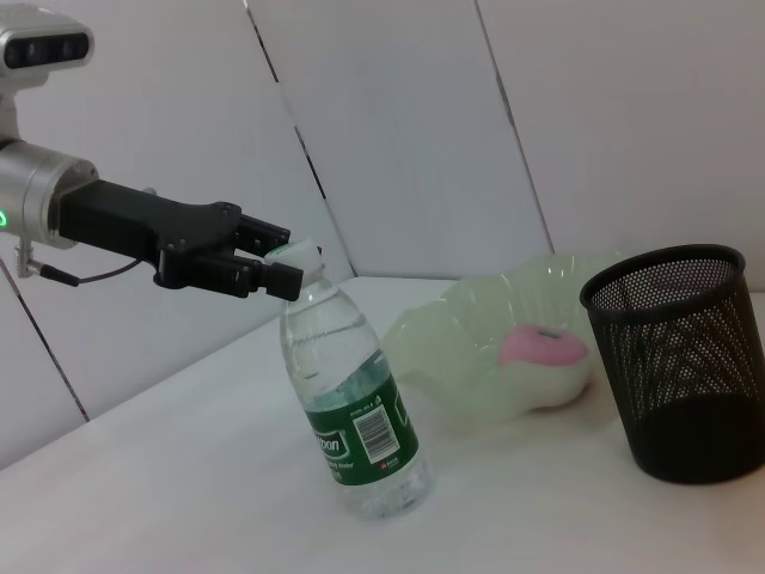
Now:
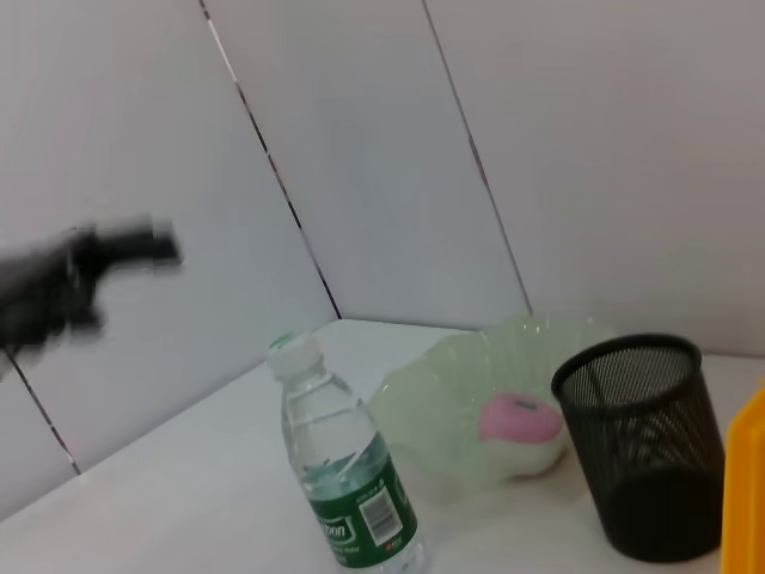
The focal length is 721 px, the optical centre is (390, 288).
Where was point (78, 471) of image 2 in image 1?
[86, 418]
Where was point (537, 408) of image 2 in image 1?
[560, 337]
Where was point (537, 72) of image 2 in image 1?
out of view
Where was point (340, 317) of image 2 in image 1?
[356, 275]
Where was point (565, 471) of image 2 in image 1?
[592, 401]
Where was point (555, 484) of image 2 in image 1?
[578, 416]
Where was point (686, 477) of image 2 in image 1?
[726, 388]
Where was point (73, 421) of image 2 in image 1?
[82, 368]
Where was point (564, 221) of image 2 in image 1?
[594, 152]
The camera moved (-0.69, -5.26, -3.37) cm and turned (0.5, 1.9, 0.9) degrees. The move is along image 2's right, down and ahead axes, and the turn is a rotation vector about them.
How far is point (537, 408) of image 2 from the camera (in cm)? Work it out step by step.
In image 1: (560, 337)
Lens distortion: small
Without the rotation = (560, 337) rotated by (-0.5, -1.9, -0.9) degrees = (536, 340)
Shift in y = 340 − 408 = -68 px
Pixels from centre = 340 − 288 = 52 px
Depth = (focal length × move down − pixels from centre × move ahead) ÷ shift = (721 × (-5.26) − 52 × (-3.37)) ÷ (-68) = (-3792.46 − (-175.24)) ÷ (-68) = -3617.22 ÷ (-68) = 53.2 cm
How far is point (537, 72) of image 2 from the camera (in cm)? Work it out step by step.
In image 1: out of view, so can't triangulate
Estimated depth ≈ 60.2 cm
